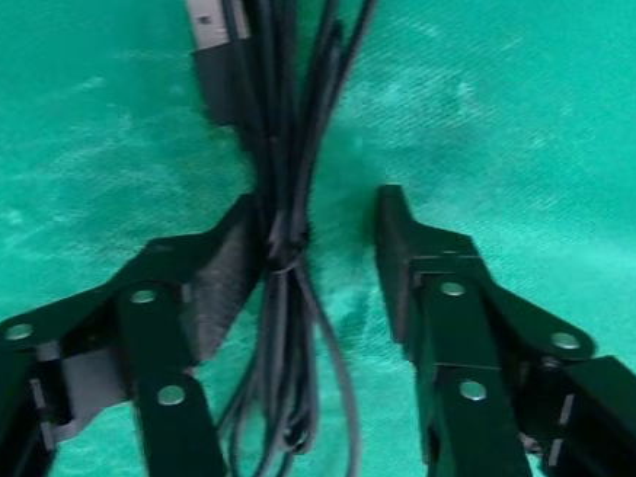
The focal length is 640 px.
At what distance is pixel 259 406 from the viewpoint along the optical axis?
0.174 m

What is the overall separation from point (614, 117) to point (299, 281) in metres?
0.095

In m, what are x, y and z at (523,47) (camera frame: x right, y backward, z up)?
(0.051, -0.158, 0.048)

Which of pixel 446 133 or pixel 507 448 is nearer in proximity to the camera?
pixel 507 448

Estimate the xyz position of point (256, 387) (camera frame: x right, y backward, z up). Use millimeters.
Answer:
(-16, -169, -39)

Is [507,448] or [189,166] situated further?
[189,166]

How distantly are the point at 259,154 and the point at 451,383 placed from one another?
73 mm

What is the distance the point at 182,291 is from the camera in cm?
11.5

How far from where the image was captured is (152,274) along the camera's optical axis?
119mm

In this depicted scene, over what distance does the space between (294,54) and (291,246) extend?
0.148 feet

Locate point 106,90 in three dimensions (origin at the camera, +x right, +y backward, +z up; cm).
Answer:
(-4.8, -13.9, 3.3)

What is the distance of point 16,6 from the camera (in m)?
0.128

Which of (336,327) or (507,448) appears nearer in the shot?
(507,448)

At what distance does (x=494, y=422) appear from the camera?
90mm

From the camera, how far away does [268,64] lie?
0.140 metres

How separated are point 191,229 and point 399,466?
0.324 ft

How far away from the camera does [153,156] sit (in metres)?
0.147

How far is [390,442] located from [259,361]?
0.053m

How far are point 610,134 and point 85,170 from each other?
0.136m

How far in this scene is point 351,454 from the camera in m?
0.189

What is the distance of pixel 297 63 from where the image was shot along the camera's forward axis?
0.482ft
